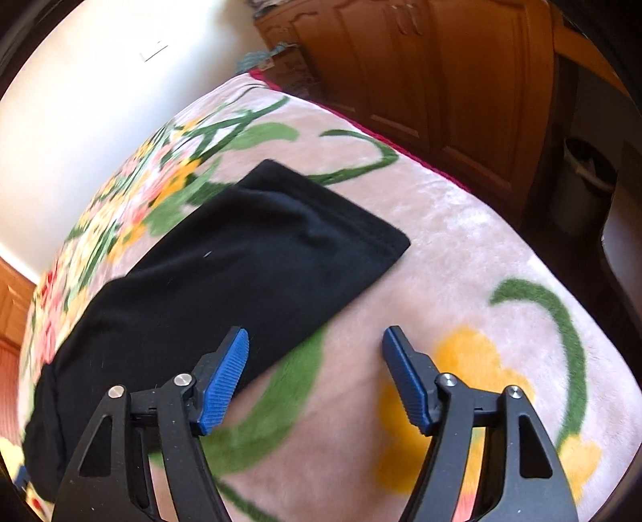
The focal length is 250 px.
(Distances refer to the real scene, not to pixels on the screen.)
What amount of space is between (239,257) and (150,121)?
1.514 m

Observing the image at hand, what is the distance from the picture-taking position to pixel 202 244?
0.184 meters

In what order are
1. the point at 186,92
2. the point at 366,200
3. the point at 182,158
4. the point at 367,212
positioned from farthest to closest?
the point at 186,92 > the point at 182,158 > the point at 366,200 > the point at 367,212

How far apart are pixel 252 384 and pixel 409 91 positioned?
2.926 ft

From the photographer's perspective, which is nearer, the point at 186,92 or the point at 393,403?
the point at 393,403

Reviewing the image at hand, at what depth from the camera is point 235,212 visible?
0.589 feet

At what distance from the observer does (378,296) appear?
130 mm

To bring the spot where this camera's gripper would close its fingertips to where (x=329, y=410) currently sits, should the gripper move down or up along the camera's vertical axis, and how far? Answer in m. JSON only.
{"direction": "down", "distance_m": 0.031}

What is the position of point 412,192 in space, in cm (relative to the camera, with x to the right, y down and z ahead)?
(7.9, -6.2, 17.9)

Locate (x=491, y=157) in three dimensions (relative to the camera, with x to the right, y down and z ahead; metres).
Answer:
(0.515, -0.327, 0.524)

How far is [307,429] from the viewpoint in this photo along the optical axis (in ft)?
0.341

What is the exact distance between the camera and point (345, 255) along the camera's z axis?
0.472ft

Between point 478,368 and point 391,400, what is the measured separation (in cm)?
4.7

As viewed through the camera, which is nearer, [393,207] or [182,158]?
[393,207]

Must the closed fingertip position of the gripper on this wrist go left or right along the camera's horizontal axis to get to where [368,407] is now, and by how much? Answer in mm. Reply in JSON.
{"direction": "right", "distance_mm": 24}

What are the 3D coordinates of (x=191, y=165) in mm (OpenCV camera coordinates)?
(-174, -150, 301)

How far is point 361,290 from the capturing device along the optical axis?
134mm

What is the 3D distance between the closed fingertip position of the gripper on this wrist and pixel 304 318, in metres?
0.013

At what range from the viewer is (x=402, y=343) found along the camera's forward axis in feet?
0.318

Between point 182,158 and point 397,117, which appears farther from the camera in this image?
point 397,117

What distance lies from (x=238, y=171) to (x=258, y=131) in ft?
0.291

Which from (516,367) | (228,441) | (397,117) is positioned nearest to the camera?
(516,367)

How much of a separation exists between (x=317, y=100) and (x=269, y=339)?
1323mm

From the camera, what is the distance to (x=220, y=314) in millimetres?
151

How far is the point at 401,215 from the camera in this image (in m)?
0.164

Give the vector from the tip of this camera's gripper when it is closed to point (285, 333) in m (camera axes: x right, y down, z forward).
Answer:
(-0.016, -0.003, 0.001)

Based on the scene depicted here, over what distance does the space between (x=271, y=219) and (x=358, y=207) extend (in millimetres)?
60
